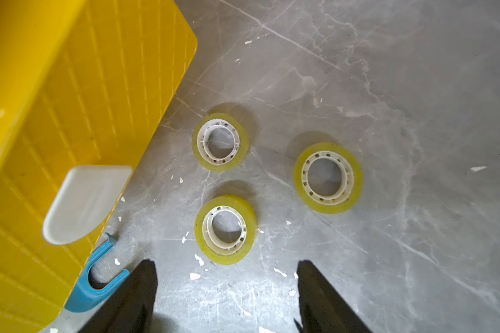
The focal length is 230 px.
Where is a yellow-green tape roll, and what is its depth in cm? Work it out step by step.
Location: (225, 253)
Edge pixels: (195, 222), (254, 236)
Span in the image = √((254 - 195)² + (236 - 222)²) = 61 px
Physical span ≈ 4.8 cm
Depth = focal length · physical span / span in the image = 230 · 4.8 / 61 = 18.1 cm
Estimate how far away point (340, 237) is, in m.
0.17
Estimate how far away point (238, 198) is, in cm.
18.7
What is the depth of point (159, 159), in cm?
21.5
